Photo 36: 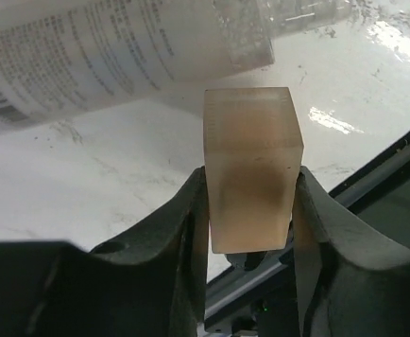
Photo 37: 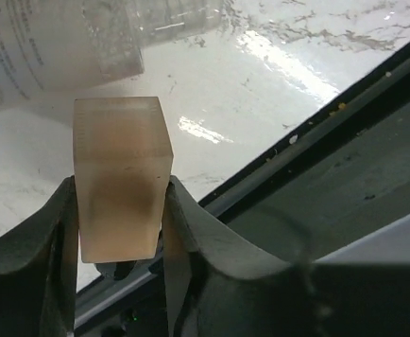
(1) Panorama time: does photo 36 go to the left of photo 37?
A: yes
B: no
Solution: A
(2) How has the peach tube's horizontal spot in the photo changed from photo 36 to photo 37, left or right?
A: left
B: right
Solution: A
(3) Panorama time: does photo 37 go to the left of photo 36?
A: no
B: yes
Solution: A
